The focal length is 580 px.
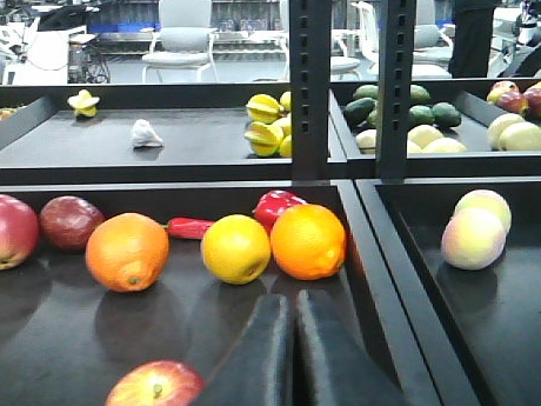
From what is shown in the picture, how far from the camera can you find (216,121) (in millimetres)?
1517

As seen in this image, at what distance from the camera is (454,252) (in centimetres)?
71.5

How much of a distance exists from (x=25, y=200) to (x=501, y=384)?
0.670 m

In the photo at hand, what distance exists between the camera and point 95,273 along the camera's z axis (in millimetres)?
684

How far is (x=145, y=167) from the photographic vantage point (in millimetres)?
959

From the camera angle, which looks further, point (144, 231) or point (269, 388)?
point (144, 231)

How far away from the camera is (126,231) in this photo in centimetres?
68.3

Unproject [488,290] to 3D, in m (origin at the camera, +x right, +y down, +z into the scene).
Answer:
(0.260, 0.104, 0.689)

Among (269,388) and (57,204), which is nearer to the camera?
(269,388)

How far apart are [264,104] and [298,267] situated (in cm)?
83.2

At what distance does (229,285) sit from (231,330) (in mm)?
96

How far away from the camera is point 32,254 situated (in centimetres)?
81.6

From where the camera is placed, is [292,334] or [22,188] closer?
[292,334]

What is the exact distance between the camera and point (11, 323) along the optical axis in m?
0.657

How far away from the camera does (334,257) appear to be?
69.0 cm

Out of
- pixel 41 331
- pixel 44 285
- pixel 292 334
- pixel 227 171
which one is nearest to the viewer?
pixel 292 334

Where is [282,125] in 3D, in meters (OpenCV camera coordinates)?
(0.027, -0.167, 1.245)

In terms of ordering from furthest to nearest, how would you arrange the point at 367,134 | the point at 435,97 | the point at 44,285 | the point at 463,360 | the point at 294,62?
the point at 435,97
the point at 367,134
the point at 294,62
the point at 44,285
the point at 463,360

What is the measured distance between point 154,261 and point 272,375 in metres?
0.623

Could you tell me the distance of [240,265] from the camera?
68.4cm

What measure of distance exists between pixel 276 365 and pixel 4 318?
661 mm

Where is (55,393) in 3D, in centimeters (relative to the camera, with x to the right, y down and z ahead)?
(-19.5, 17.3, 54.5)

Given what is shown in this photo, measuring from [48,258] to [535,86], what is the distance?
1.299 metres
